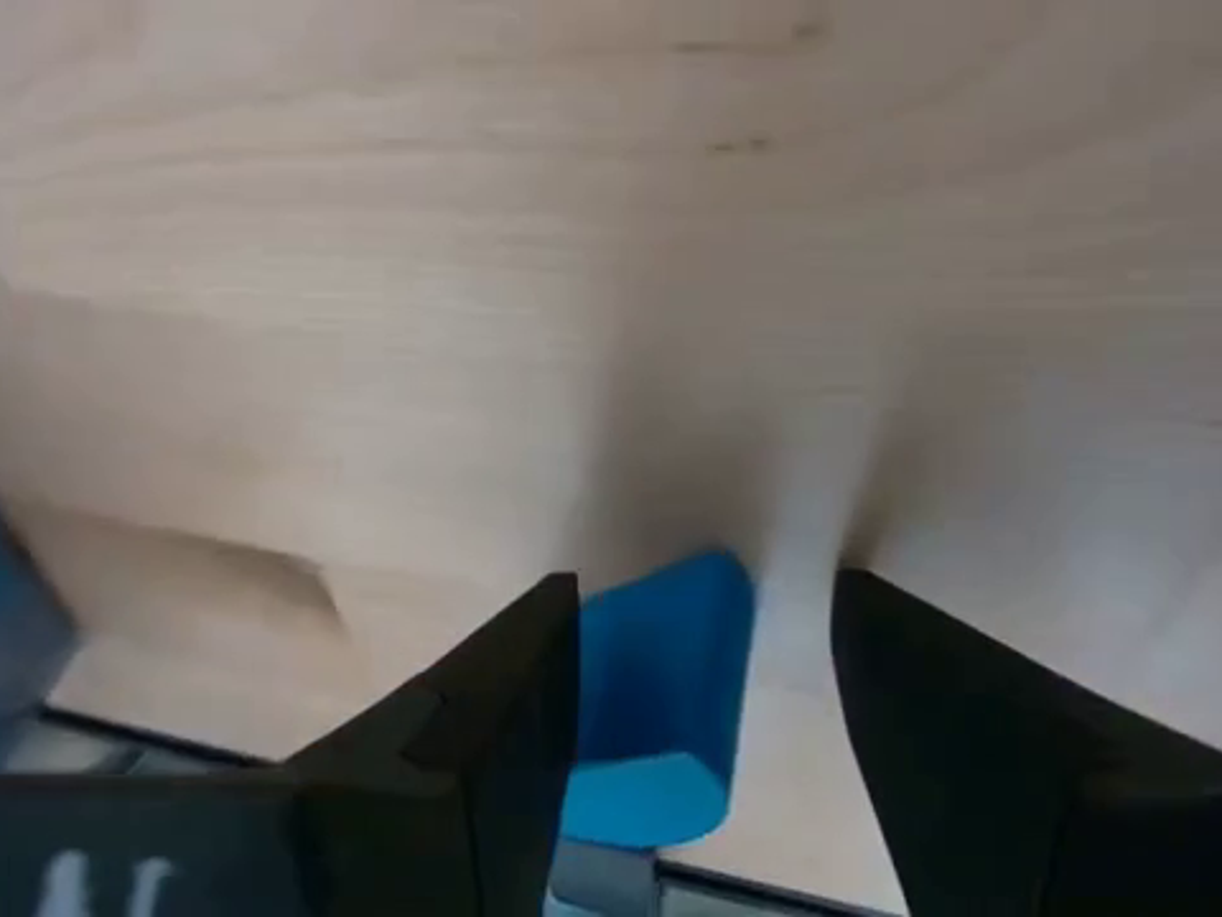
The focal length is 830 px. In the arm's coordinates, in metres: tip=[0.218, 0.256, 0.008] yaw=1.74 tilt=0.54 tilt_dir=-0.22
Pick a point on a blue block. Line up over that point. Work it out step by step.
Blue block: pixel (658, 676)
Spot straight below the gripper: (700, 601)
Offset right in the image: about -0.004 m
Offset up in the image: about -0.001 m
Image right, in the arm's axes = (cos(yaw), sin(yaw)) = (cos(1.74), sin(1.74)) = (-0.168, 0.986)
Image up, in the arm's axes = (-sin(yaw), cos(yaw)) = (-0.986, -0.168)
Move = offset right * image right + offset up * image up = -0.004 * (-0.168, 0.986) + (-0.001) * (-0.986, -0.168) = (0.002, -0.004) m
New position = tip + move = (0.218, 0.256) + (0.002, -0.004) = (0.220, 0.252) m
Length of the move = sqrt(0.002^2 + (-0.004)^2) = 0.004 m
Lined up to begin with (within 0.02 m)? 0.004 < 0.02, so yes
